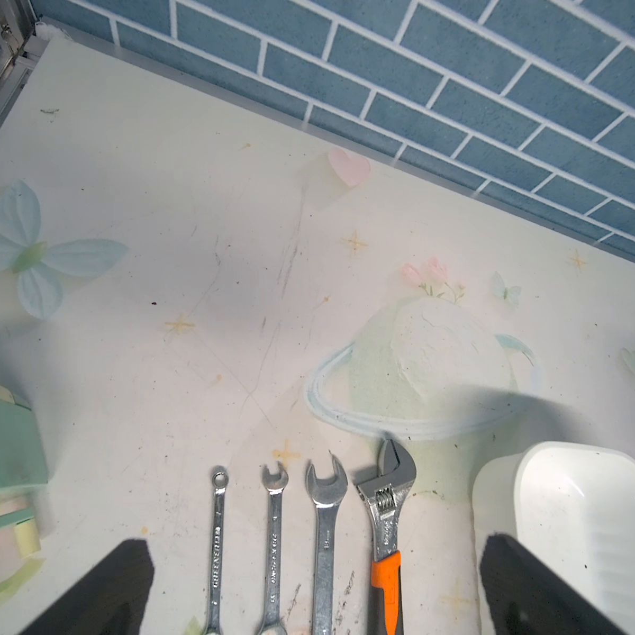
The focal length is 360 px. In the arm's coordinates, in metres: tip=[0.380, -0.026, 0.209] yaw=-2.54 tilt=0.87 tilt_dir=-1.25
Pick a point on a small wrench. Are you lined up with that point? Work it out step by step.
Small wrench: pixel (218, 477)
Going straight down, the gripper lands at: (234, 500)
Error right in the picture ≈ -0.013 m
Error up in the picture ≈ 0.016 m
Picture right, in the arm's axes = (cos(yaw), sin(yaw)) = (cos(-2.54), sin(-2.54)) = (-0.824, -0.566)
Picture up, in the arm's axes = (-sin(yaw), cos(yaw)) = (0.566, -0.824)
Move = error right · picture right + error up · picture up = -0.013 · (-0.824, -0.566) + 0.016 · (0.566, -0.824) = (0.020, -0.006) m
Goal = tip + move = (0.380, -0.026) + (0.020, -0.006) = (0.400, -0.032) m
Length of the move = √(0.020² + (-0.006)²) = 0.021 m
Lined up (within 0.02 m)? 0.021 ≥ 0.02, so no
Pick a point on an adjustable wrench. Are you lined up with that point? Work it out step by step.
Adjustable wrench: pixel (384, 490)
Going straight down, the gripper lands at: (234, 500)
Error right in the picture ≈ 0.121 m
Error up in the picture ≈ 0.005 m
Picture right, in the arm's axes = (cos(yaw), sin(yaw)) = (cos(-2.54), sin(-2.54)) = (-0.824, -0.566)
Picture up, in the arm's axes = (-sin(yaw), cos(yaw)) = (0.566, -0.824)
Move = error right · picture right + error up · picture up = 0.121 · (-0.824, -0.566) + 0.005 · (0.566, -0.824) = (-0.097, -0.073) m
Goal = tip + move = (0.380, -0.026) + (-0.097, -0.073) = (0.283, -0.099) m
Length of the move = √((-0.097)² + (-0.073)²) = 0.121 m
Lined up (within 0.02 m)? 0.121 ≥ 0.02, so no
